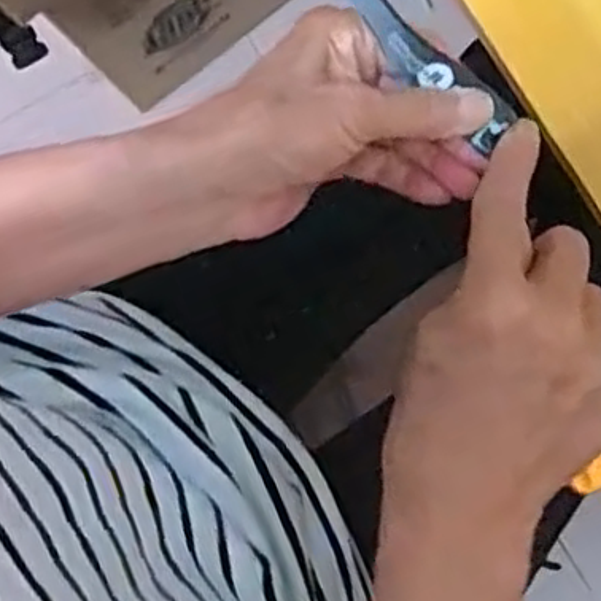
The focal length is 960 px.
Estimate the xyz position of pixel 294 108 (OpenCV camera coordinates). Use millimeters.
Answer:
(-2, -65, 322)

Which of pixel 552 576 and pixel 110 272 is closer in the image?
pixel 110 272

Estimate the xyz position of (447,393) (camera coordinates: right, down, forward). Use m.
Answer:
(0.048, 0.030, 0.317)

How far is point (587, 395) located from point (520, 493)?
39 mm

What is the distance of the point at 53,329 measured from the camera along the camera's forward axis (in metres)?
0.44

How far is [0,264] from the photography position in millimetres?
344

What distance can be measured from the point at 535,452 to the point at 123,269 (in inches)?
6.12

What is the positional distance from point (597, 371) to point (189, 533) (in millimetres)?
161

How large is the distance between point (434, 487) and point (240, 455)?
118 mm

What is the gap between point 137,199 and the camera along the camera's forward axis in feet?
1.09

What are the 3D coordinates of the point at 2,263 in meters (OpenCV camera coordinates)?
(-0.101, -0.014, 0.344)

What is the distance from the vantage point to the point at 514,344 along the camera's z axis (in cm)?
30.7

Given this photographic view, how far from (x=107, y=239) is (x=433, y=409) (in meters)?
0.13

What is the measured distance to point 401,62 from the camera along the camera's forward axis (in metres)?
0.34

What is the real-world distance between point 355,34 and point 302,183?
0.06 metres

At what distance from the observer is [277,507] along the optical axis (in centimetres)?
43.0

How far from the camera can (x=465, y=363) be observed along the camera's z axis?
12.29 inches

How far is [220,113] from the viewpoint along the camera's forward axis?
0.32 m

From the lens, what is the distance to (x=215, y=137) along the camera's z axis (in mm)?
320

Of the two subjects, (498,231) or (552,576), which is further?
(552,576)
